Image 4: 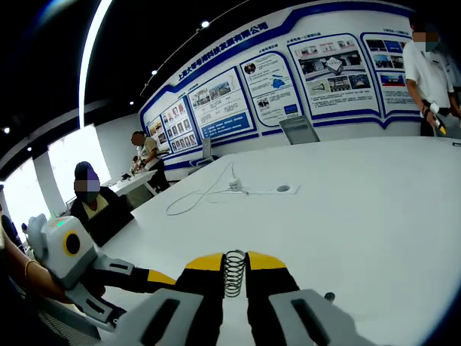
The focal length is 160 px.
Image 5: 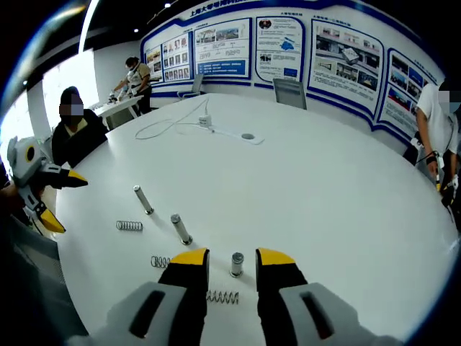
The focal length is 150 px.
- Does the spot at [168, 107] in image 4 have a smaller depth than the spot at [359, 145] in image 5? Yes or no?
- No
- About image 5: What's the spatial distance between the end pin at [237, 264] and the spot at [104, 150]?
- Around 0.62 meters
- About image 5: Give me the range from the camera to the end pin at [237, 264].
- Around 0.13 meters
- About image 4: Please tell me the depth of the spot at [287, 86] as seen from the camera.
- Around 1.77 meters
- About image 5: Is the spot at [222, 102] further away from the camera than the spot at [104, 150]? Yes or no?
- Yes
